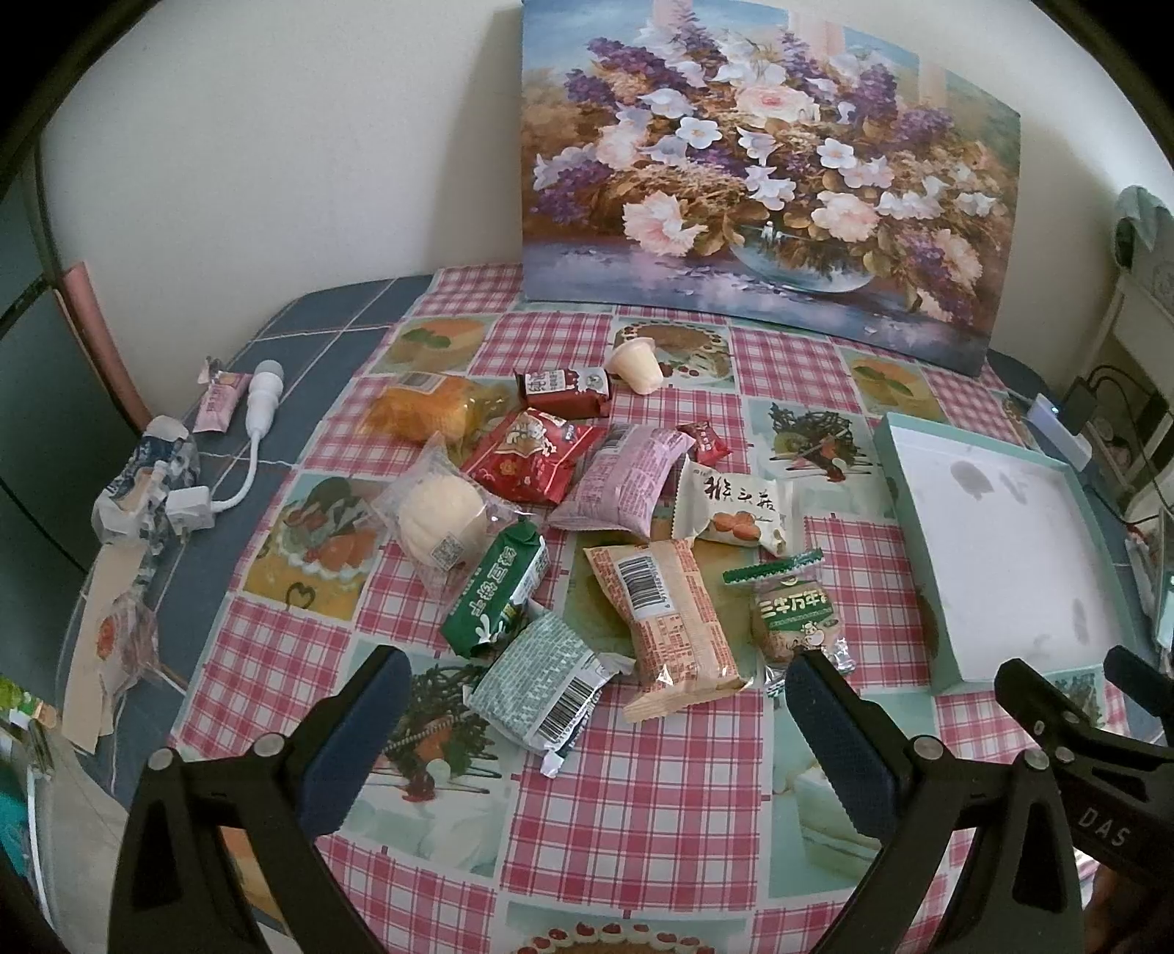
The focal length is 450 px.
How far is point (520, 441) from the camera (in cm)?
29.5
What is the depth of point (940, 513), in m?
0.291
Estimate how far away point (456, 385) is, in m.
0.324
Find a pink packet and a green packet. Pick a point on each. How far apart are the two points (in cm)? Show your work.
Pink packet: at (617, 492), depth ≈ 26.3 cm
Green packet: at (486, 610), depth ≈ 21.8 cm
Gap in the image plane ≈ 9.1 cm
Depth gap = 26.3 - 21.8 = 4.5 cm
Straight-line distance = √(gap in the image plane² + depth gap²) = √(9.1² + 4.5²) = 10.2 cm
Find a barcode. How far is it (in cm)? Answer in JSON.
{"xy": [637, 571], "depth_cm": 23.9}
